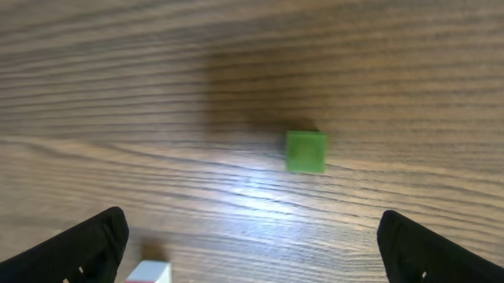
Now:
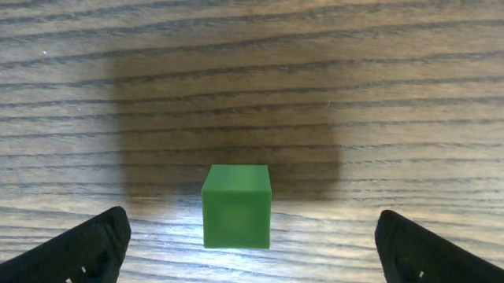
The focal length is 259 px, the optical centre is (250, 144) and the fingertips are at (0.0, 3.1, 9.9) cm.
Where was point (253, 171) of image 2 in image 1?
[313, 132]
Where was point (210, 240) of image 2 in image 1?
[291, 165]
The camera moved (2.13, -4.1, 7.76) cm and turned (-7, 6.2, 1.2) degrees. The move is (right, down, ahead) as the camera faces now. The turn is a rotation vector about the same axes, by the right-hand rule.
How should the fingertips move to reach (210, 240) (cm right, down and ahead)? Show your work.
Same point in image 1: (291, 165)
Lens distortion: small
Corrected for the turn = (291, 165) rotated by (7, -6.2, -1.2) degrees = (263, 133)
Parallax in y = 133 - 240 = -107 px
Pixels from centre = 133 - 144 = -11 px
Depth = (focal length · move down - pixels from centre · move ahead) / parallax = (259 · (-4.1) - (-11) · 7.76) / (-107) = (-1061.9 - (-85.36)) / (-107) = -976.54 / (-107) = 9.1 cm
Right of the camera = (x - centre x) · depth / focal length = (210 - 250) · 9.1 / 259 = -1.4 cm
Down from the camera = (y - centre y) · depth / focal length = (240 - 144) · 9.1 / 259 = 3.4 cm
From the fingertips = (right, down, depth) - fingertips = (-1.4, 3.4, 9.1) - (0.0, 3.1, 9.9) = (-1.4, 0.3, -0.8) cm
If I closed now, would that point be between the fingertips? yes
